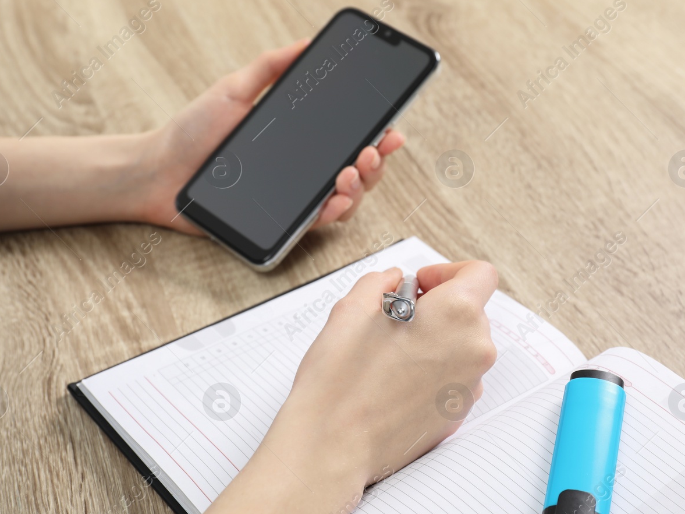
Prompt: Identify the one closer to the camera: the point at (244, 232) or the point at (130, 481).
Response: The point at (130, 481).

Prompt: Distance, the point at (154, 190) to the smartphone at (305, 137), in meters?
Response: Approx. 0.078m.

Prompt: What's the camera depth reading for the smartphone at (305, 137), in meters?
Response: Approx. 0.416m.

